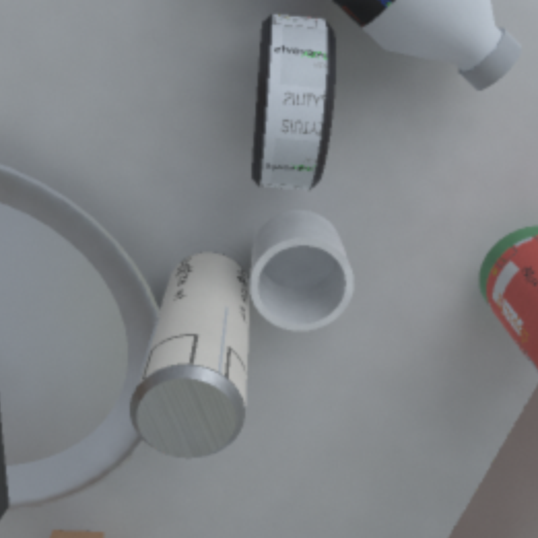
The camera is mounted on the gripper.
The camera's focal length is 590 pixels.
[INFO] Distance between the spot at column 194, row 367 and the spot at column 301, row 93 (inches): 5.1
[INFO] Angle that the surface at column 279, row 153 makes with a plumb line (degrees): 68
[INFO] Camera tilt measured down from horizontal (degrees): 65
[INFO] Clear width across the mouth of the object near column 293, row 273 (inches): 2.0
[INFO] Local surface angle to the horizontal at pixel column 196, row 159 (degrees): 0
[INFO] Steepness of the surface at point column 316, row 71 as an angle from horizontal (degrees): 31
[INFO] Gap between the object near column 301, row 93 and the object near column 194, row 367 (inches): 2.5
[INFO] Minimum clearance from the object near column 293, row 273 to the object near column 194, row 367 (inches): 0.2
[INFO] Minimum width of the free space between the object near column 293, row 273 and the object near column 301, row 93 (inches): 1.1
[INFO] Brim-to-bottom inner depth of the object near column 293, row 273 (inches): 1.7
